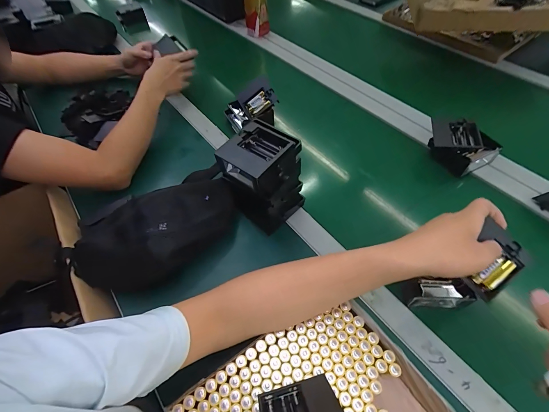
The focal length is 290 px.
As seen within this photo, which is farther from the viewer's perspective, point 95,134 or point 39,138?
point 95,134

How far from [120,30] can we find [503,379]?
1738 mm

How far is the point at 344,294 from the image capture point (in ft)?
1.11

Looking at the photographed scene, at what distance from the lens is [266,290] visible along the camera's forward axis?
1.144 feet

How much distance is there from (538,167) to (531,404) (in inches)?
31.31

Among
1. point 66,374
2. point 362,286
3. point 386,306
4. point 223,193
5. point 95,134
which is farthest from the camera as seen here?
point 95,134

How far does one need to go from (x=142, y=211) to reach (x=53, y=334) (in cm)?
22.7

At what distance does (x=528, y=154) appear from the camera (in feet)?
2.91

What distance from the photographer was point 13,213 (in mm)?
686

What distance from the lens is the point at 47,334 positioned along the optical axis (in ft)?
0.82

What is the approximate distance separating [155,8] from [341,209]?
155.5cm

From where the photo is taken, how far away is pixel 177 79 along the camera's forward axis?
726 mm

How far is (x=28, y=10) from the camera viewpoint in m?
1.10

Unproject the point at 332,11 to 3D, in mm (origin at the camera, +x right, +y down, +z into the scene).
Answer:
(237, -788, 1157)

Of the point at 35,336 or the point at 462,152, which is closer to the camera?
the point at 35,336

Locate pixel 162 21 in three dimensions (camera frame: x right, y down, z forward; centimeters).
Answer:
(-68.1, -112.1, 173.1)

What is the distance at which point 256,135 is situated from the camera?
0.43 meters

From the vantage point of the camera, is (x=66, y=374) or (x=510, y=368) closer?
(x=66, y=374)

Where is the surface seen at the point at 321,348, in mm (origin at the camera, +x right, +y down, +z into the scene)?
(57, 174, 348)

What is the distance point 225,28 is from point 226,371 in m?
1.19

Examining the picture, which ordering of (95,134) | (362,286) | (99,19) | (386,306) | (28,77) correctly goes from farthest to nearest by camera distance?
(99,19), (28,77), (95,134), (386,306), (362,286)

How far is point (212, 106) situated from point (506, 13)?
2.458 feet

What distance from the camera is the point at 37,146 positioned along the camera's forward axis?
1.746 ft
